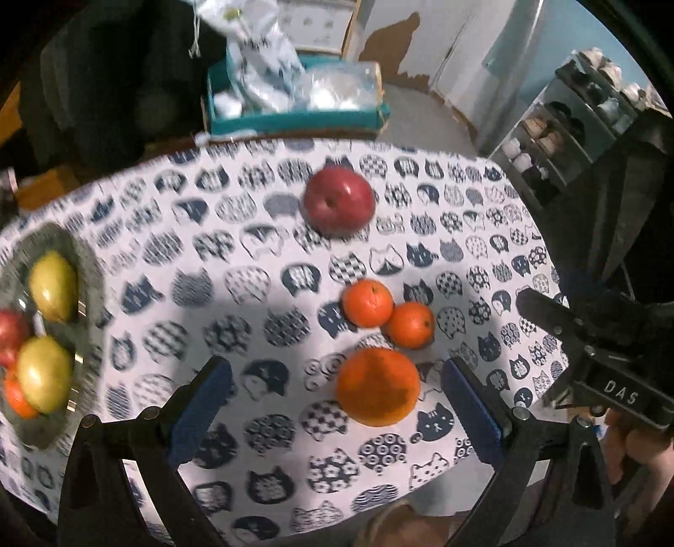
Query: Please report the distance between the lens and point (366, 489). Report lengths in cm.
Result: 15.8
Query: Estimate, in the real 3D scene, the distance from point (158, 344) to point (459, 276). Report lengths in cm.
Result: 33.5
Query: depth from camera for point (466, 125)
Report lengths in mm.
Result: 1291
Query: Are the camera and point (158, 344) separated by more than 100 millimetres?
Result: Yes
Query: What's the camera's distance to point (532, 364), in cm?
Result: 25.9
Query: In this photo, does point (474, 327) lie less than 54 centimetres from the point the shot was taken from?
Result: Yes
